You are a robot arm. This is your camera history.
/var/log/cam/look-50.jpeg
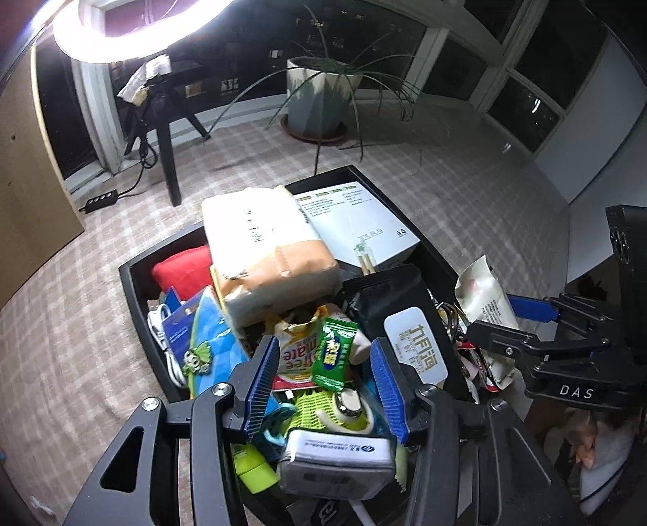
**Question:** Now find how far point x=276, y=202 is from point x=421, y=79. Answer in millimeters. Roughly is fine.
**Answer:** 830 millimetres

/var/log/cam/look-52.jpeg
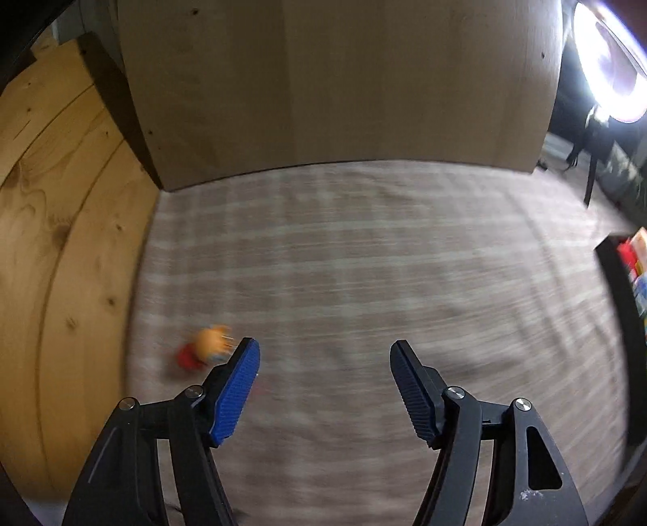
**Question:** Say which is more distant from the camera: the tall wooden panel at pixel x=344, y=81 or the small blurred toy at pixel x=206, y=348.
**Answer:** the tall wooden panel

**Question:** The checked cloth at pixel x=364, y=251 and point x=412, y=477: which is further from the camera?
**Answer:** the checked cloth at pixel x=364, y=251

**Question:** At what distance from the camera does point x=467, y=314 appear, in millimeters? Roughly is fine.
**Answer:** 191 millimetres

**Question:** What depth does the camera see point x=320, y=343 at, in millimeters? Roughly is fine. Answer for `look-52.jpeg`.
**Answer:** 184 millimetres

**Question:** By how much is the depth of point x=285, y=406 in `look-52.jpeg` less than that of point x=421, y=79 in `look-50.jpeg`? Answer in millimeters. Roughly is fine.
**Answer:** 454 millimetres

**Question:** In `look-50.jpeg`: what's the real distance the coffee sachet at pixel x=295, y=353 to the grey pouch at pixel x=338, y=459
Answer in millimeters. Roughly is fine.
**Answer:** 79 millimetres

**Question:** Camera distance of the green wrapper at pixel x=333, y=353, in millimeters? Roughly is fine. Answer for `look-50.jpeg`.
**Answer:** 161 millimetres

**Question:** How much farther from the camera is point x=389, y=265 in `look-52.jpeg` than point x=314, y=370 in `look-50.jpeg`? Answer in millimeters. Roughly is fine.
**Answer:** 47 millimetres

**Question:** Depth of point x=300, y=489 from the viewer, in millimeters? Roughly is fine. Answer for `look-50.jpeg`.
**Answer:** 128 millimetres

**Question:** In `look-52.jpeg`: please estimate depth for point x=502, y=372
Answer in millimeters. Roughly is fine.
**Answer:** 165 millimetres

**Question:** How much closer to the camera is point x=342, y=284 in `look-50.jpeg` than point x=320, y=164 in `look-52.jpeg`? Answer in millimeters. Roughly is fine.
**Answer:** 78 millimetres

